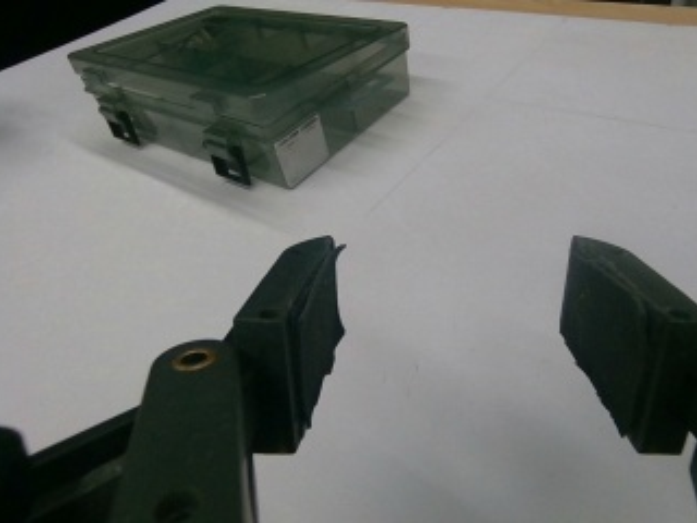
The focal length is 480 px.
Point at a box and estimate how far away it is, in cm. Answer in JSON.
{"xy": [251, 88], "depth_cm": 23.8}
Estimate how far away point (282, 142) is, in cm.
24.9
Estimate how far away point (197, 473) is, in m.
0.05
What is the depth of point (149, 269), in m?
0.24
